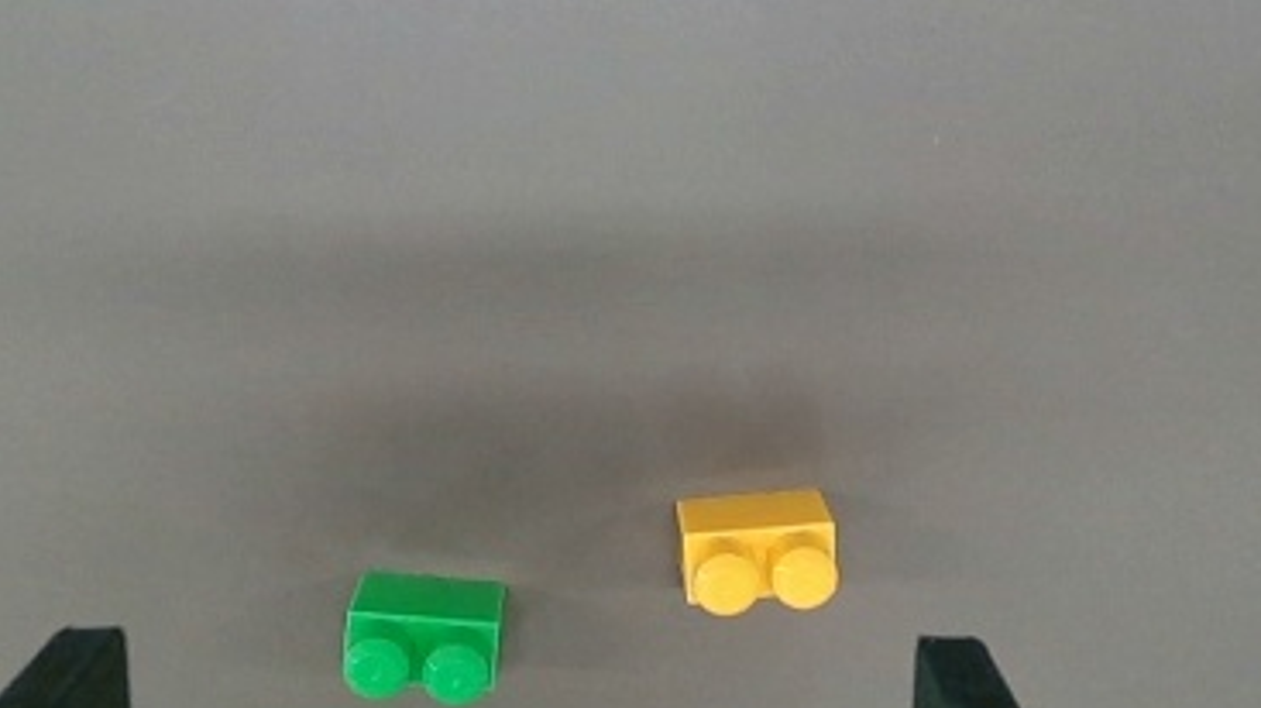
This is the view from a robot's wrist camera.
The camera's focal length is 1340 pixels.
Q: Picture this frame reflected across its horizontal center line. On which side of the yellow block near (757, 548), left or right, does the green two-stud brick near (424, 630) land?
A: left
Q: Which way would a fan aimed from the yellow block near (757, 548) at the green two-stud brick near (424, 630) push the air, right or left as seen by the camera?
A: left
